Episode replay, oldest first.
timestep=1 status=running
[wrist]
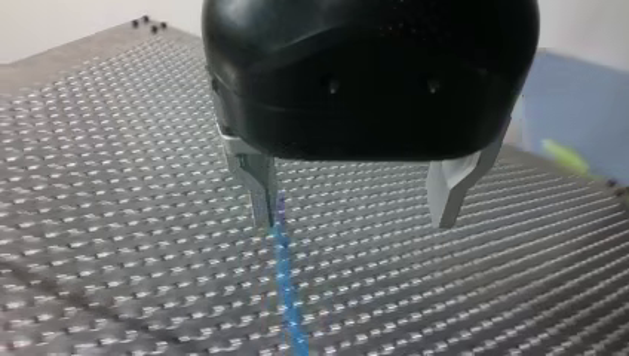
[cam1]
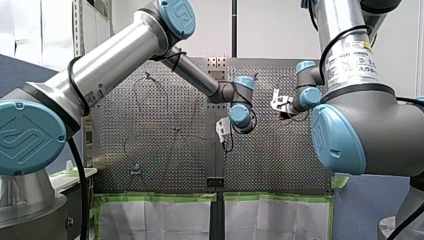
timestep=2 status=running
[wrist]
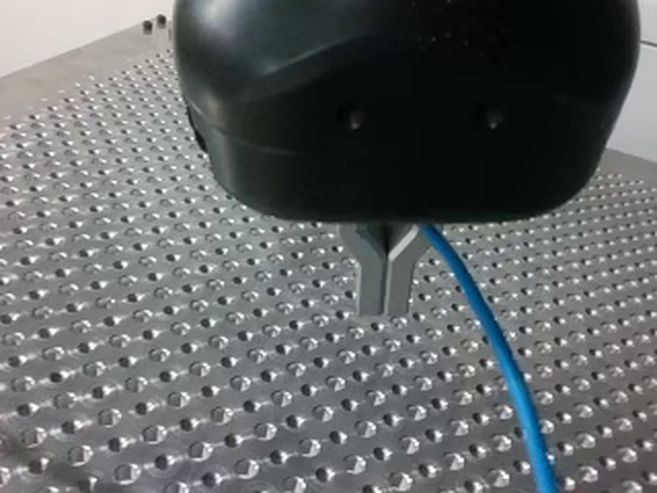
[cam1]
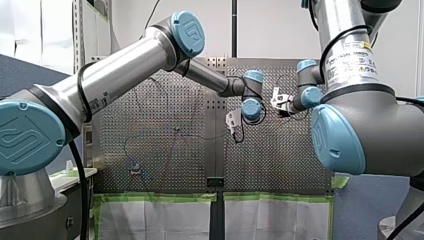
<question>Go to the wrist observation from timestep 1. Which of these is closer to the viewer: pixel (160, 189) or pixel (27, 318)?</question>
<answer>pixel (27, 318)</answer>
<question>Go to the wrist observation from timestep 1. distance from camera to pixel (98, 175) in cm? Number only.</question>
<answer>39.0</answer>
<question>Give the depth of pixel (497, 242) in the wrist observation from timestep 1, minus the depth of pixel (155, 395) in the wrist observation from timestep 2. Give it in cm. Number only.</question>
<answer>20.4</answer>
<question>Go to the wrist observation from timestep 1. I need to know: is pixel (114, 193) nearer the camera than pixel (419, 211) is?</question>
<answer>Yes.</answer>
